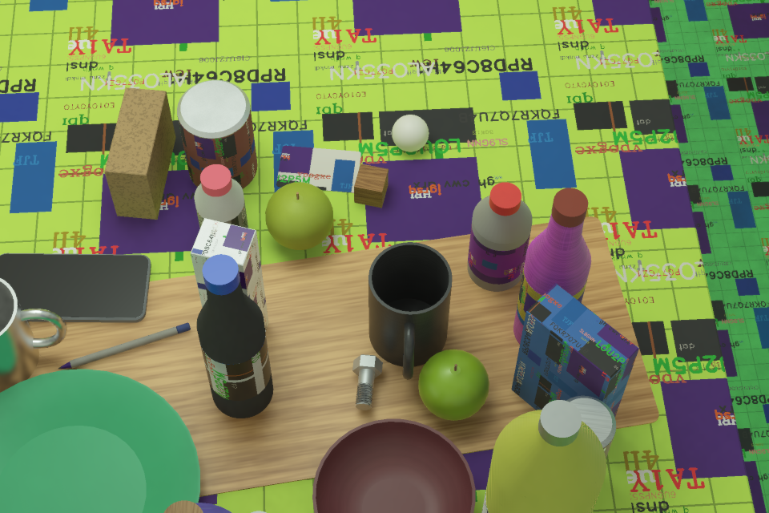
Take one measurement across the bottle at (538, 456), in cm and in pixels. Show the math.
Actual size ≈ 8.6 cm
Edge pixels: (492, 456), (605, 456)
Size in pixels = 605 - 492 = 113 px
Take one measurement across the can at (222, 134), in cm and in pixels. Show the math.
Actual size ≈ 7.2 cm
Edge pixels: (182, 140), (252, 131)
Size in pixels = √((252 - 182)² + (140 - 131)²) = 71 px
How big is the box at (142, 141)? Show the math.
Actual size ≈ 13.4 cm
Edge pixels: (126, 216), (154, 90)
Size in pixels = √((154 - 126)² + (216 - 90)²) = 129 px
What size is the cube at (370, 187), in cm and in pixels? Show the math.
Actual size ≈ 4.0 cm
Edge pixels: (367, 204), (374, 167)
Size in pixels = √((374 - 367)² + (204 - 167)²) = 38 px
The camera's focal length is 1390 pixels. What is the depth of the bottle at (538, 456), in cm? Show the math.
Distance from the camera = focal length · actual size / size in pixels = 1390 · 8.6 / 113 = 105.8 cm
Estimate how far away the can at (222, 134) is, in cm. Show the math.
Distance from the camera = focal length · actual size / size in pixels = 1390 · 7.2 / 71 = 141.0 cm
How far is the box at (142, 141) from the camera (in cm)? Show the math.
Distance from the camera = focal length · actual size / size in pixels = 1390 · 13.4 / 129 = 144.4 cm
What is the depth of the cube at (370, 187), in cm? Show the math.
Distance from the camera = focal length · actual size / size in pixels = 1390 · 4.0 / 38 = 146.3 cm
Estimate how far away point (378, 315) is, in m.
1.315
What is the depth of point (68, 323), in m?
1.400
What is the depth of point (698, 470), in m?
1.324
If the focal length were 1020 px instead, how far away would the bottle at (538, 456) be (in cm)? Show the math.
Distance from the camera = focal length · actual size / size in pixels = 1020 · 8.6 / 113 = 77.6 cm
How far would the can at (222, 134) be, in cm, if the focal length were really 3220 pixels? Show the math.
Distance from the camera = focal length · actual size / size in pixels = 3220 · 7.2 / 71 = 326.5 cm
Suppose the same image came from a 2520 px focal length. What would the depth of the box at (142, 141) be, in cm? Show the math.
Distance from the camera = focal length · actual size / size in pixels = 2520 · 13.4 / 129 = 261.8 cm
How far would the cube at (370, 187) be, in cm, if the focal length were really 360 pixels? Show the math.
Distance from the camera = focal length · actual size / size in pixels = 360 · 4.0 / 38 = 37.9 cm
